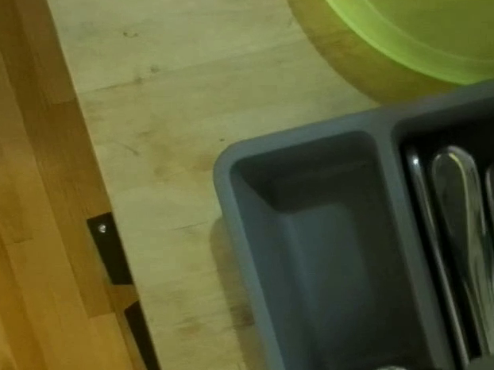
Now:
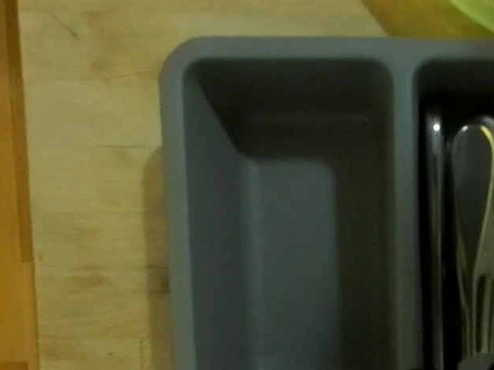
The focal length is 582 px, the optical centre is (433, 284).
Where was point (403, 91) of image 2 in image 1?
[385, 148]
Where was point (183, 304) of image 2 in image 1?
[268, 333]
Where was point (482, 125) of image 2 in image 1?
[449, 152]
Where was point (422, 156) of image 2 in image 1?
[410, 187]
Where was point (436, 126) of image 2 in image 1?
[415, 161]
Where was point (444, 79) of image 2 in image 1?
[413, 127]
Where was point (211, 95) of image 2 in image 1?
[249, 179]
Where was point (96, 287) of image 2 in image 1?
[196, 332]
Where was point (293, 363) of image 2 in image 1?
[352, 356]
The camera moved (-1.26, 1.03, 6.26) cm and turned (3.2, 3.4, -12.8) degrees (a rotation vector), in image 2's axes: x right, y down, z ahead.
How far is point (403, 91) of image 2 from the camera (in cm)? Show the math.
In image 1: (385, 148)
Lens distortion: small
Without the rotation = (385, 148) rotated by (-3.2, -3.4, 12.8) degrees = (379, 170)
Parallax in y = 170 - 91 = 79 px
Pixels from centre = 170 - 284 = -114 px
Depth = (focal length * move down - pixels from centre * move ahead) / parallax = (582 * 1.03 - (-114) * 6.26) / 79 = (599.46 - (-713.64)) / 79 = 1313.1 / 79 = 16.6 cm
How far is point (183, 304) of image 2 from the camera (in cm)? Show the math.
In image 1: (268, 333)
Lens distortion: small
Without the rotation = (268, 333) rotated by (-3.2, -3.4, 12.8) degrees = (219, 324)
Parallax in x = 219 - 183 = 36 px
Pixels from centre = 219 - 433 = -214 px
Depth = (focal length * move right - pixels from centre * move ahead) / parallax = (582 * (-1.26) - (-214) * 6.26) / 36 = (-733.32 - (-1339.64)) / 36 = 606.32 / 36 = 16.8 cm
